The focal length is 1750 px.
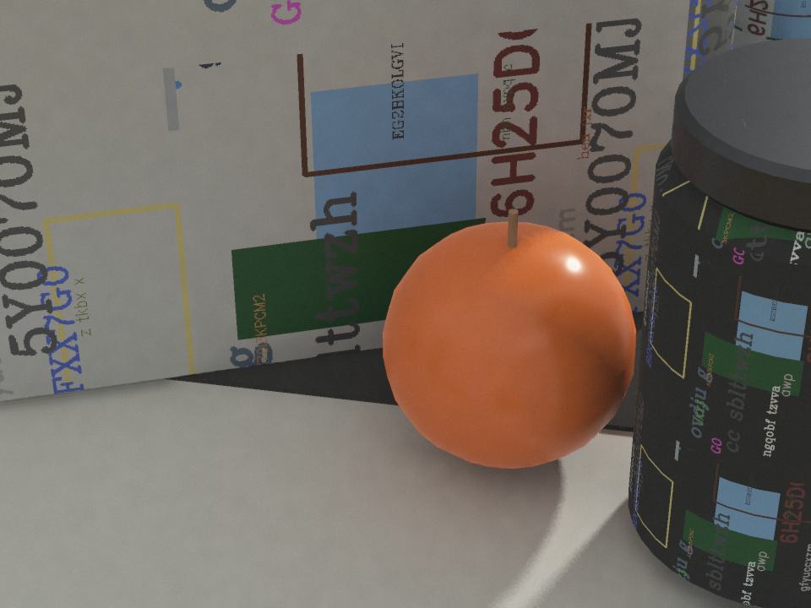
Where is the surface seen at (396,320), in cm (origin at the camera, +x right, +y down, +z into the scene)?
(-0.2, 0.4, 45.4)

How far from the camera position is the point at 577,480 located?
0.47 metres

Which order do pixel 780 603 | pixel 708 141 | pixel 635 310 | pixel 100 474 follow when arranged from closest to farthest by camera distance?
1. pixel 708 141
2. pixel 780 603
3. pixel 100 474
4. pixel 635 310

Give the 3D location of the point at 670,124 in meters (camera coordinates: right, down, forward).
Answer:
(0.076, -0.051, 0.501)

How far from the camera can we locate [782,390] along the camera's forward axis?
1.263 ft

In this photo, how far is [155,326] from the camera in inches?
19.59

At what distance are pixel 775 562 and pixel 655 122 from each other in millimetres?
144

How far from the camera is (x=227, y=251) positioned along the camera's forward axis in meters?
0.49

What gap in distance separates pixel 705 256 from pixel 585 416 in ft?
0.26

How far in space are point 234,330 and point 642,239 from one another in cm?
12.4

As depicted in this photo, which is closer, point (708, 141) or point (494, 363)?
point (708, 141)

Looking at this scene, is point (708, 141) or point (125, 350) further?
point (125, 350)

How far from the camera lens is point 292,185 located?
48.3cm

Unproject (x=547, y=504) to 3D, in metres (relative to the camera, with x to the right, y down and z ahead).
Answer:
(0.038, 0.053, 0.464)

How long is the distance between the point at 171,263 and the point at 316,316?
4.7 centimetres

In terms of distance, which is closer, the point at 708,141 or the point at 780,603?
the point at 708,141

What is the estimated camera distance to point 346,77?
0.47 m

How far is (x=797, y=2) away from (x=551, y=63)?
0.21 metres

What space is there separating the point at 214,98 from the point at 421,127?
0.191 ft

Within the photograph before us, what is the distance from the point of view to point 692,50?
0.59 metres

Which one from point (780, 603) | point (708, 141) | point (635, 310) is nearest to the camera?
point (708, 141)

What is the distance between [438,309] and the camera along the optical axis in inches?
17.45

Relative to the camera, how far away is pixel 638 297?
53.2 cm
